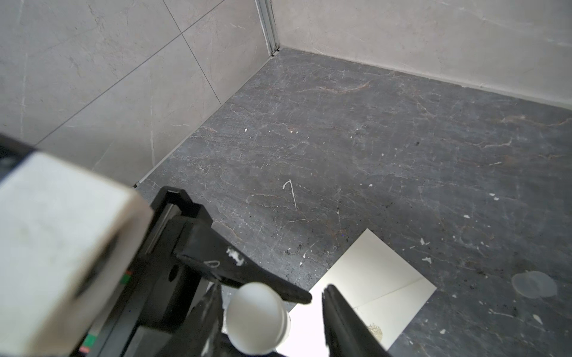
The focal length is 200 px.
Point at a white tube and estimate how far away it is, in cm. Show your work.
Pixel: (255, 311)
Opposite edges: (232, 298), (280, 342)
Size in the image = √((280 − 232)² + (342 − 298)²) = 65 px
True size ≈ 2.5 cm
Distance from the camera = focal length × true size / size in the image = 200 × 2.5 / 65 = 7.7 cm
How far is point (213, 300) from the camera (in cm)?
7.7
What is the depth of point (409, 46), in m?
0.462
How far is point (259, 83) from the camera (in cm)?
62.9
